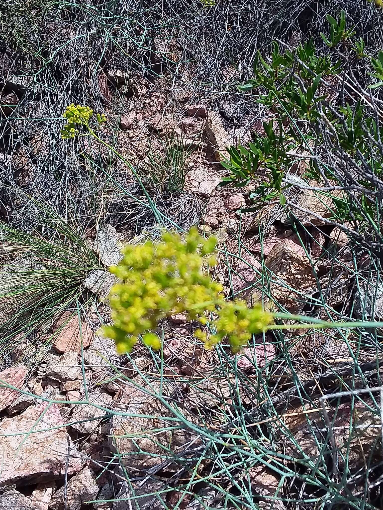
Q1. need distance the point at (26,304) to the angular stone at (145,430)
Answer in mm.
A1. Around 359 millimeters, point to point.

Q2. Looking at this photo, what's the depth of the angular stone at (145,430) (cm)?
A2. Looks like 54.9 centimeters.

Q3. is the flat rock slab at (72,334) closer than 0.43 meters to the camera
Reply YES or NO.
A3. NO

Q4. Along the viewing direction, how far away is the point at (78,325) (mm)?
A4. About 737 millimeters.

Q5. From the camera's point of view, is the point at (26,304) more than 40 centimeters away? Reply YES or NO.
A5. YES

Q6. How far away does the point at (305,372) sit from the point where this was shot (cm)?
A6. About 56.4 centimeters.

